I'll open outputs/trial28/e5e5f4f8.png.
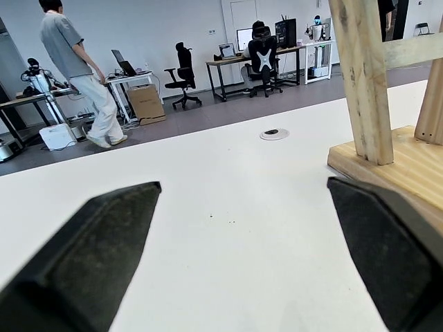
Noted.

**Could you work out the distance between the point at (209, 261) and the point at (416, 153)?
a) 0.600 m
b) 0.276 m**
b)

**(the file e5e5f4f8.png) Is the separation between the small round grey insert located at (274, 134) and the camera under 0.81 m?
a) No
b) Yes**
b)

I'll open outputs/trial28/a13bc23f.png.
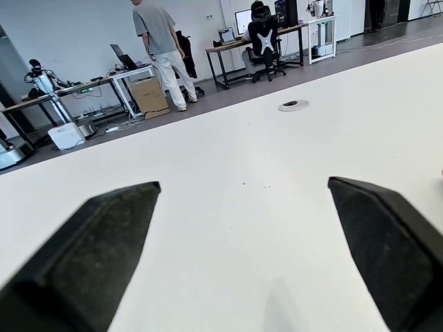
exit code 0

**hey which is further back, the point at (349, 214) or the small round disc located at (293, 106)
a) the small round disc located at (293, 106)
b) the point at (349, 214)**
a)

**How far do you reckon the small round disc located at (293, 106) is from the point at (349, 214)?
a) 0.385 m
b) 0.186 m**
a)

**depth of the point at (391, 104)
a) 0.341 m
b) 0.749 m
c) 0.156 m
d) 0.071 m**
a)

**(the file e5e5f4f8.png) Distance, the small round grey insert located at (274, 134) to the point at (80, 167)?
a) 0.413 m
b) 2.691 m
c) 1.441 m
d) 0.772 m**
a)

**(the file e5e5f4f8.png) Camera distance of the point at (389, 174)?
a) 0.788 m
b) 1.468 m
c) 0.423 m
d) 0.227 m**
d)

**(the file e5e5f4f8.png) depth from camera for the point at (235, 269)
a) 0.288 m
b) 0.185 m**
b)

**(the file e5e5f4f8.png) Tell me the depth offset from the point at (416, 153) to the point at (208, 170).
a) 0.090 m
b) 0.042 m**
a)

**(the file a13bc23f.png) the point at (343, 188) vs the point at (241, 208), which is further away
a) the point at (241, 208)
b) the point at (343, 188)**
a)

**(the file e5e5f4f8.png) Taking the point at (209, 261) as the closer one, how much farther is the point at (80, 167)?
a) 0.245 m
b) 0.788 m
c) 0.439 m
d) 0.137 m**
a)

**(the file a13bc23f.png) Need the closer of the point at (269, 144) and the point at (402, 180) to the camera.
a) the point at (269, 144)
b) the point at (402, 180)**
b)

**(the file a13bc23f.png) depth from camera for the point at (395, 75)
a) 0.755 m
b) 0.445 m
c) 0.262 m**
b)

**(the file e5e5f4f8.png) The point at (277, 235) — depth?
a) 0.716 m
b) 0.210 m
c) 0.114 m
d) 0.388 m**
b)

